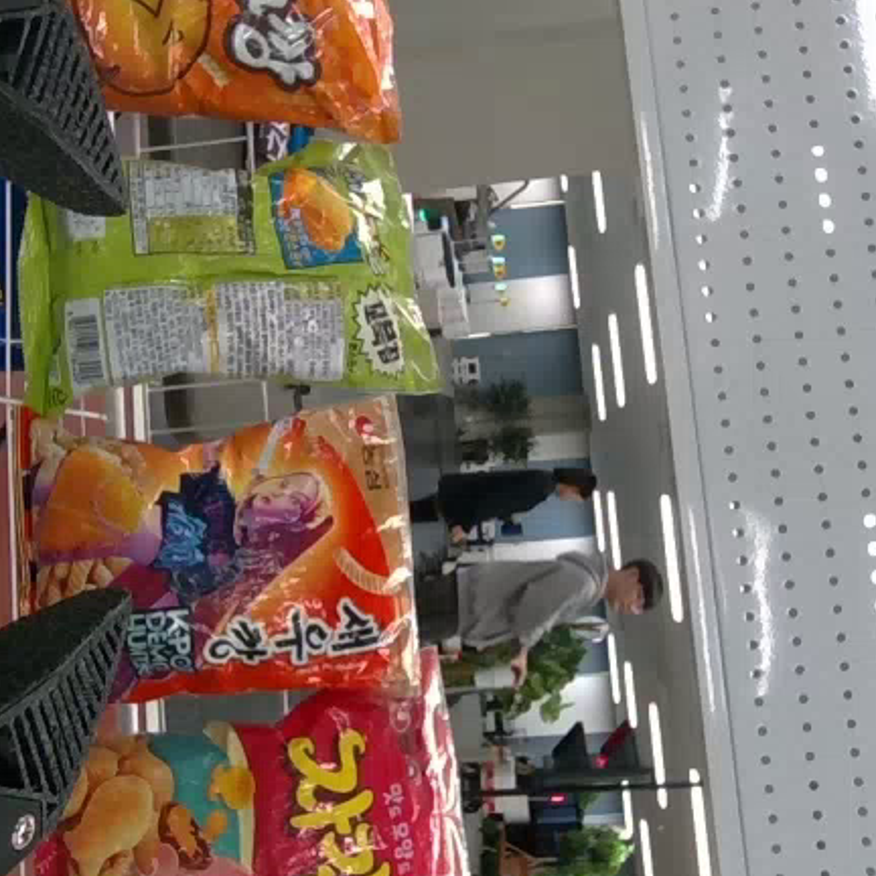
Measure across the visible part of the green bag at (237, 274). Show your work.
Actual span ≈ 22.1 cm
Endpoints: (21, 287), (410, 265)
Apparent span = √((410 − 21)² + (287 − 265)²) = 390 px
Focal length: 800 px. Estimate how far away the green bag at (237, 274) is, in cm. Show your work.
Depth = focal length × actual span / apparent span = 800 × 22.1 / 390 = 45.3 cm
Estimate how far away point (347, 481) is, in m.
0.433
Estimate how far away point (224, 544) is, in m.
0.399
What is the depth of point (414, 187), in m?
2.255
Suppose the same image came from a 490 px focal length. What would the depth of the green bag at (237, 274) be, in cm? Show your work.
Depth = focal length × actual span / apparent span = 490 × 22.1 / 390 = 27.8 cm
